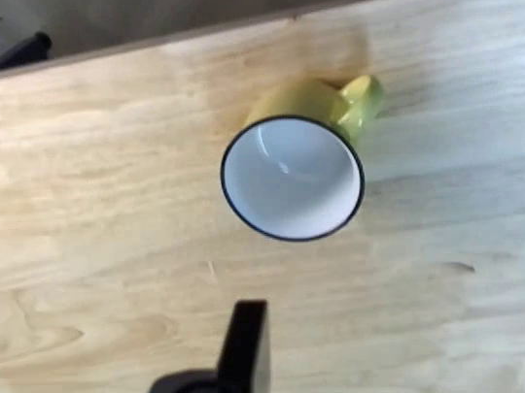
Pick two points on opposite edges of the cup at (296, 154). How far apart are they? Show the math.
Physical size ≈ 11.6 cm
Opposite edges: (280, 239), (312, 80)
Size in pixels = √((312 − 280)² + (239 − 80)²) = 162 px
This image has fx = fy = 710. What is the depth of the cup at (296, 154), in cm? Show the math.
Distance from the camera = focal length × physical size ÷ size in pixels = 710 × 11.6 ÷ 162 = 50.8 cm
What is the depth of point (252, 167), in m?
0.517
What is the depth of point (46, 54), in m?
1.254
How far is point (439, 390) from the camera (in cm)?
68.8
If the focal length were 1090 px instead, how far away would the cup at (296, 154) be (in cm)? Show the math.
Distance from the camera = focal length × physical size ÷ size in pixels = 1090 × 11.6 ÷ 162 = 78.0 cm
